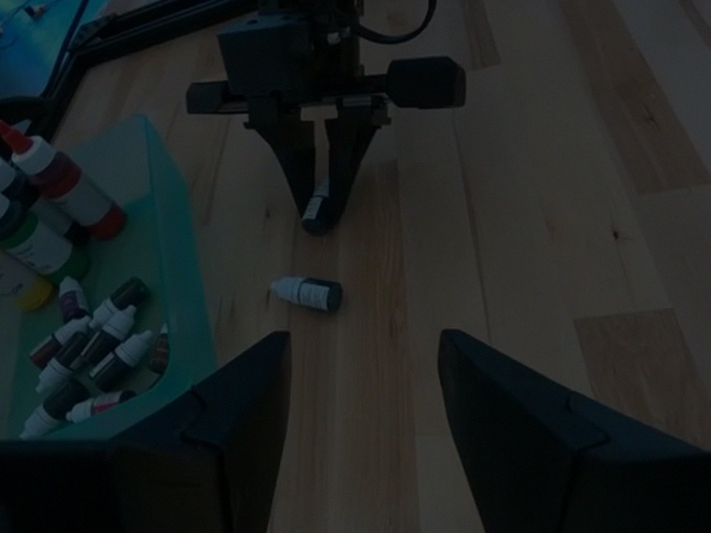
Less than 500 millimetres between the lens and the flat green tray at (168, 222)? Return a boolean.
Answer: true
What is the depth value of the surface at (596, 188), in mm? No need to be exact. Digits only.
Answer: 302
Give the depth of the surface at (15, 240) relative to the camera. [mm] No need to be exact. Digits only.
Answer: 337
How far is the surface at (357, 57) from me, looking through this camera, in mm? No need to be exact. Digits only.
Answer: 310
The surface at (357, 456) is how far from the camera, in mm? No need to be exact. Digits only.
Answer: 252
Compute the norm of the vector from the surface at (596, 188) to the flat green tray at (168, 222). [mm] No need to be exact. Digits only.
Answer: 276
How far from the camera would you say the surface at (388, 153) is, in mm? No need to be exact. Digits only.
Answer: 368
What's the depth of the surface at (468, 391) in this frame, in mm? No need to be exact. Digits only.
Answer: 90
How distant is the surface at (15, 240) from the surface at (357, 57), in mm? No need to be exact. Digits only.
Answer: 279
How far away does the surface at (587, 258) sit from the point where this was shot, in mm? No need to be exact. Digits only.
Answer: 278
